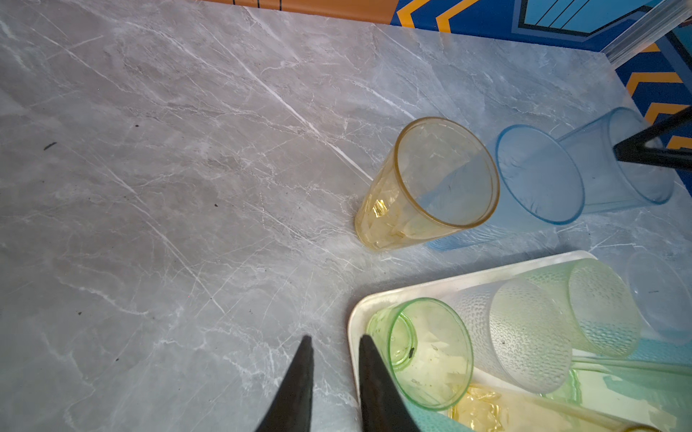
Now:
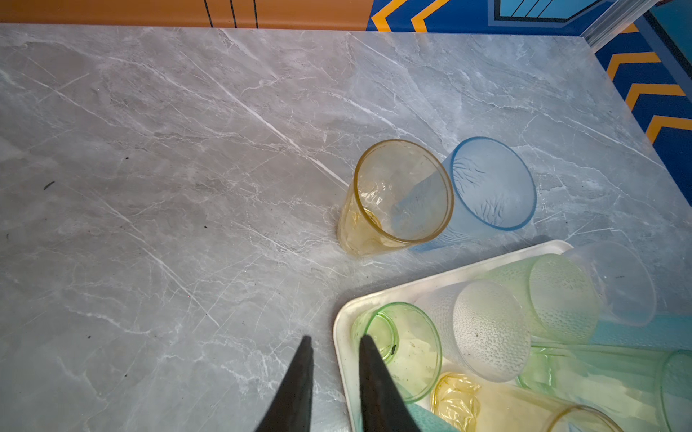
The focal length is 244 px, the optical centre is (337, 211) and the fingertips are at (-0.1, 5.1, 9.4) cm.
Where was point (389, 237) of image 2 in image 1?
[431, 219]
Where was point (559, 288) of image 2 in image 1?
[600, 295]
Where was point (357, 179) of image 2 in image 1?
[397, 155]
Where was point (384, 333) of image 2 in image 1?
[401, 334]
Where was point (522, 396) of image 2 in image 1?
[566, 410]
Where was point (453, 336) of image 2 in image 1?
[490, 339]
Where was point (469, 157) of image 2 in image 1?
[507, 149]
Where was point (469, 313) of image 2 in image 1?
[496, 317]
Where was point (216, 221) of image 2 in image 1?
[227, 200]
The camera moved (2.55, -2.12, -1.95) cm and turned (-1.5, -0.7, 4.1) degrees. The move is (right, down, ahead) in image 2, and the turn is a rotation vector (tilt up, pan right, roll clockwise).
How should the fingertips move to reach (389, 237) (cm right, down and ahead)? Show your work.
Match in image 1: (431, 219)
Lens distortion: small
With the camera's turn undone = (431, 219) rotated by (1.5, 0.7, -4.1) degrees = (435, 206)
Disparity in x = 435 - 389 = 46 px
Pixels from centre = 435 - 337 = 98 px
Depth = (focal length * move right - pixels from centre * move ahead) / disparity = (244 * 2.55 - 98 * (-1.95)) / 46 = (622.2 - (-191.1)) / 46 = 813.3 / 46 = 17.7 cm
Right of the camera: about 3.8 cm
Down from the camera: about 1.7 cm
Offset = (right, down, depth) - fingertips = (3.8, 1.7, 17.7) - (-0.1, 5.1, 9.4) = (3.9, -3.4, 8.3) cm
Is that point where the fingertips would close? no
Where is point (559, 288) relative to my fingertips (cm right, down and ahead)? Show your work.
Match in image 1: (600, 295)
Lens distortion: small
With the camera's turn undone = (600, 295) rotated by (1.5, 0.7, -4.1) degrees = (610, 270)
Disparity in x = 610 - 559 = 51 px
Pixels from centre = 610 - 337 = 273 px
Depth = (focal length * move right - pixels from centre * move ahead) / disparity = (244 * 2.55 - 273 * (-1.95)) / 51 = (622.2 - (-532.35)) / 51 = 1154.55 / 51 = 22.6 cm
Right of the camera: about 20.7 cm
Down from the camera: about 6.7 cm
Offset = (right, down, depth) - fingertips = (20.7, 6.7, 22.6) - (-0.1, 5.1, 9.4) = (20.8, 1.6, 13.2) cm
Is that point where the fingertips would close? no
